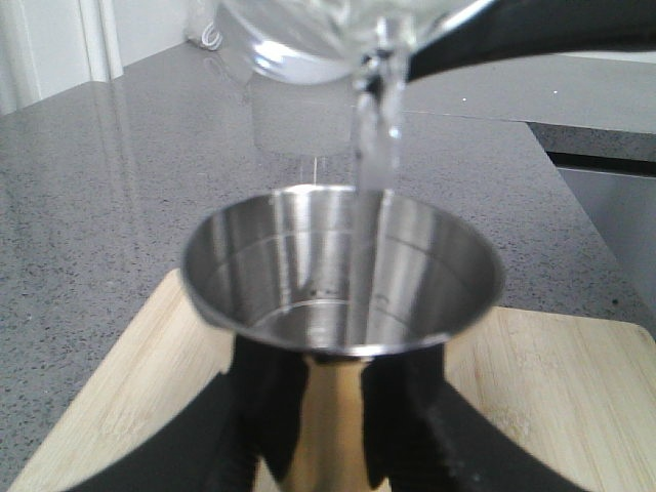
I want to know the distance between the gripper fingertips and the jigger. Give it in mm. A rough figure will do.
58
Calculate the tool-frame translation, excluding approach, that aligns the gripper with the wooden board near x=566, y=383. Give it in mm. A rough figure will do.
right 117 and down 86
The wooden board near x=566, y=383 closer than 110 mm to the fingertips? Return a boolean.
false
